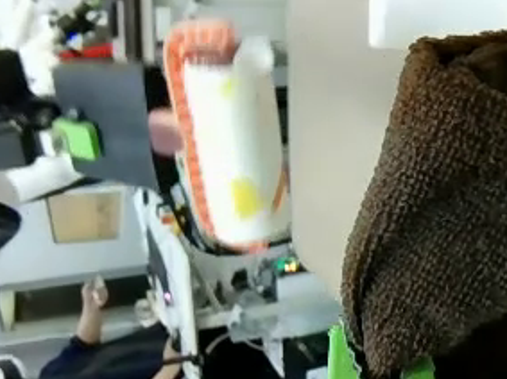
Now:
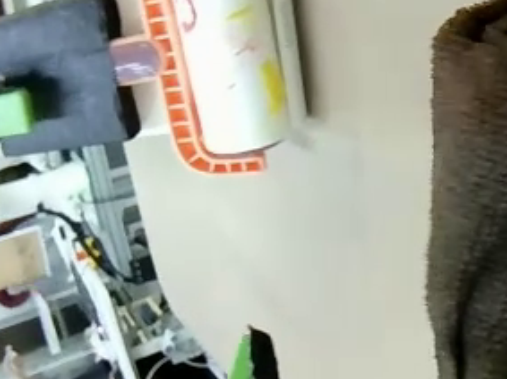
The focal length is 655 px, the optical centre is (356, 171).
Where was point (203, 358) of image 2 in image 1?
[260, 341]
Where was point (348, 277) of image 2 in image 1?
out of view
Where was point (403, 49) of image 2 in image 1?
out of view
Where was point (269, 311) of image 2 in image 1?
hidden
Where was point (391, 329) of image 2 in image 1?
out of view
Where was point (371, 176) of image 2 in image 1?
out of view
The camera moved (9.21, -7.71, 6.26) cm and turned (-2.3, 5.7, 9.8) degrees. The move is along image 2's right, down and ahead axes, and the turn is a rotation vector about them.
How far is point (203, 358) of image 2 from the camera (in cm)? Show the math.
Same point in image 1: (260, 341)
Lens distortion: too large to triangulate
Depth by eye ≈ 256.8 cm
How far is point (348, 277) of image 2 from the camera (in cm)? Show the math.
Same point in image 1: out of view, so can't triangulate
Depth by eye ≈ 36.2 cm
